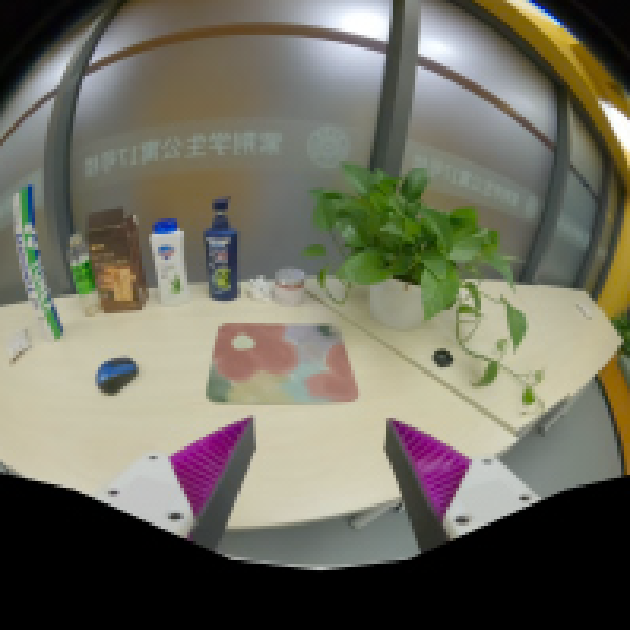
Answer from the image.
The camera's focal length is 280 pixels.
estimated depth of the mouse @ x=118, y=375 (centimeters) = 37.9
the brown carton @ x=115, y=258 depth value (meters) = 0.484
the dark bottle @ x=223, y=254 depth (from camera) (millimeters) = 576
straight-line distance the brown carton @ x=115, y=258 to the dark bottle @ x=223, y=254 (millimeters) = 257
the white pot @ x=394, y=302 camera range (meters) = 0.583
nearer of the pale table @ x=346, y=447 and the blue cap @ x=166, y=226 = pale table
